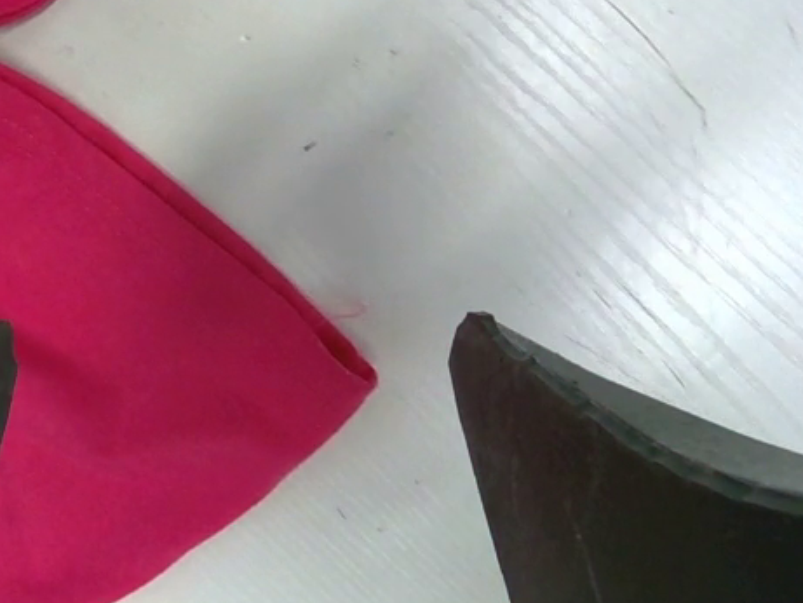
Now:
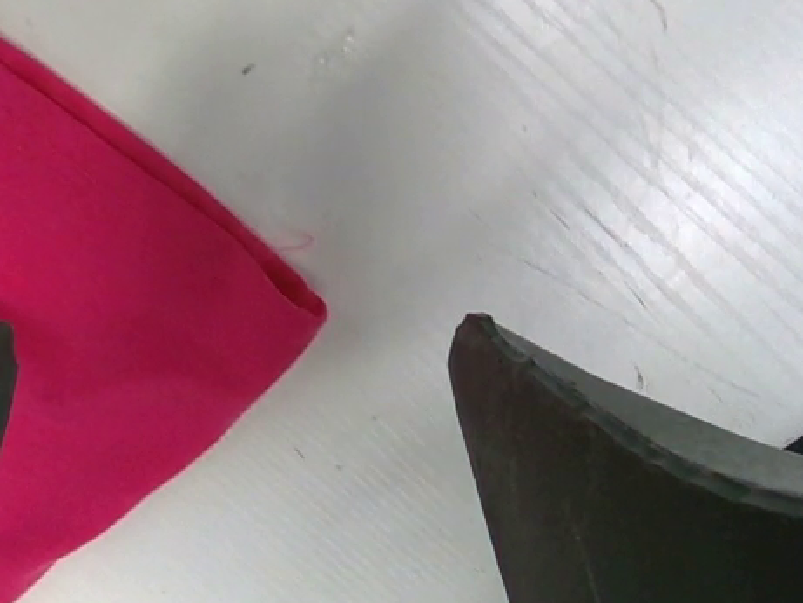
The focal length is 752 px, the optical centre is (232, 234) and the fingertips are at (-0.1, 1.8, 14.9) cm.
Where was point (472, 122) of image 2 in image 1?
[520, 205]
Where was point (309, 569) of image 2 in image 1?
out of view
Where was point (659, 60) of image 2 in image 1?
[699, 155]
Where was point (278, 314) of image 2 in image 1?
[329, 377]
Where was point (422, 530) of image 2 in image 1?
[458, 595]
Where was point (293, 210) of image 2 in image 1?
[346, 280]
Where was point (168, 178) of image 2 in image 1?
[228, 244]
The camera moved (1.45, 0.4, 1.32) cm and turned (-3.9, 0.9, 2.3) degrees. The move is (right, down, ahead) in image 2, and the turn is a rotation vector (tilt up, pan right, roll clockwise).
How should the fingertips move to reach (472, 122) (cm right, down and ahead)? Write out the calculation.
Same point in image 1: (520, 205)
Lens distortion: small
Without the rotation = (520, 205) rotated by (3.9, -0.9, -2.3) degrees = (506, 143)
Parallax in x = 506 - 472 = 34 px
Pixels from centre = 506 - 232 = 274 px
Depth = (focal length * move right - pixels from centre * move ahead) / parallax = (752 * 1.45 - 274 * 1.32) / 34 = (1090.4 - 361.68) / 34 = 728.72 / 34 = 21.4 cm
Right of the camera = (x - centre x) * depth / focal length = (472 - 232) * 21.4 / 752 = 6.8 cm
Down from the camera = (y - centre y) * depth / focal length = (122 - 234) * 21.4 / 752 = -3.2 cm
From the fingertips = (right, down, depth) - fingertips = (6.8, -3.2, 21.4) - (-0.1, 1.8, 14.9) = (6.9, -5.0, 6.5) cm
Between the fingers? no
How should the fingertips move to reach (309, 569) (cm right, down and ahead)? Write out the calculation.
Same point in image 1: out of view, so can't triangulate
Estimated depth ≈ 25.3 cm
Right of the camera = (x - centre x) * depth / focal length = (309 - 232) * 25.3 / 752 = 2.6 cm
Down from the camera = (y - centre y) * depth / focal length = (569 - 234) * 25.3 / 752 = 11.3 cm
From the fingertips = (right, down, depth) - fingertips = (2.6, 11.3, 25.3) - (-0.1, 1.8, 14.9) = (2.7, 9.5, 10.4) cm
Between the fingers? no
